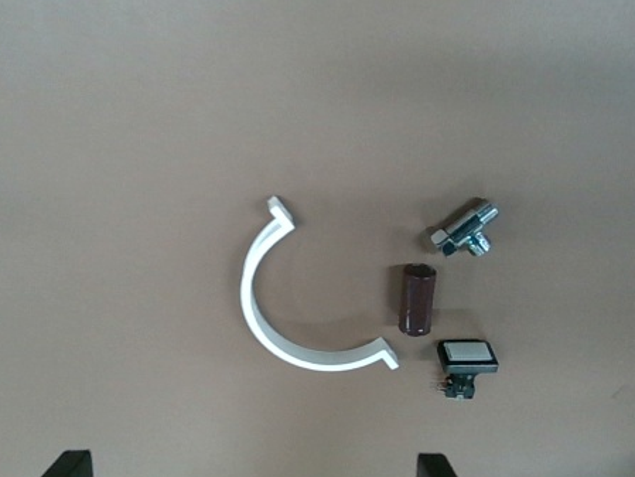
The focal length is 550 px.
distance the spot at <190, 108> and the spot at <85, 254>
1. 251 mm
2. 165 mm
2. 165 mm
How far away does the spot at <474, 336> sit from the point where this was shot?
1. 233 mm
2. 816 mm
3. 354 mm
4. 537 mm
4. 537 mm
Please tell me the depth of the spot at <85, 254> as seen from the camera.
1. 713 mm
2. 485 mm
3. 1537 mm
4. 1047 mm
2. 485 mm
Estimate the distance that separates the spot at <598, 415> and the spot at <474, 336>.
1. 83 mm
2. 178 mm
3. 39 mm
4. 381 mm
2. 178 mm
